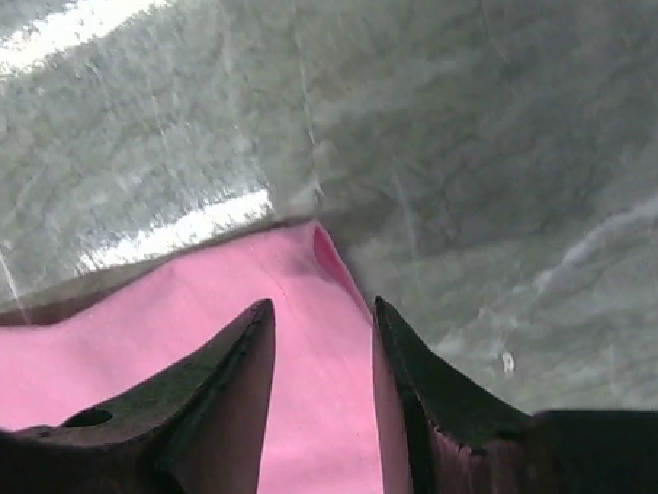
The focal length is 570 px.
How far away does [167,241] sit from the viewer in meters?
0.17

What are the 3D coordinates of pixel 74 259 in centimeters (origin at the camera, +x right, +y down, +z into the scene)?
(-7.6, 0.4, 17.3)

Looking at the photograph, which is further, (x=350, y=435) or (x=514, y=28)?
(x=350, y=435)

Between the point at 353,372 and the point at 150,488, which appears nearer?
the point at 150,488

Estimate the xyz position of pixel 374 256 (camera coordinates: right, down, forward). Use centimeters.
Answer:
(1.3, 0.3, 16.5)

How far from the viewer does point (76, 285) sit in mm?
178

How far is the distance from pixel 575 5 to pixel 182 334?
14.4 cm

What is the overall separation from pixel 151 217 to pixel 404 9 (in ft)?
0.29

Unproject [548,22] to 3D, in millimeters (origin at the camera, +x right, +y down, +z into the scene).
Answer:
(51, -52, 130)

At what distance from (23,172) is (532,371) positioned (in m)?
0.16

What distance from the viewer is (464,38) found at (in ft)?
0.44

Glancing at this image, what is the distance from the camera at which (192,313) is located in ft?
0.59

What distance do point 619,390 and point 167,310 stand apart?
0.15 meters

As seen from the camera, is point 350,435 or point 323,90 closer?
point 323,90

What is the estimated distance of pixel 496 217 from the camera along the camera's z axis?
156mm

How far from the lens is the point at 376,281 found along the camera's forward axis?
0.17 meters

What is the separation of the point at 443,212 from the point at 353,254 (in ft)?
0.09

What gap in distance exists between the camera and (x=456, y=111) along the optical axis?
14.2 cm

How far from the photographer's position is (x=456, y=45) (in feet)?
0.44

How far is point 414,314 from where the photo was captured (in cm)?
17.4

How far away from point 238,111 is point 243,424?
78 mm

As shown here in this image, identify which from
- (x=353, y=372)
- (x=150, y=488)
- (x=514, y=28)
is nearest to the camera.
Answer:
(x=150, y=488)

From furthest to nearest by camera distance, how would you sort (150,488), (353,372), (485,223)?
1. (353,372)
2. (485,223)
3. (150,488)
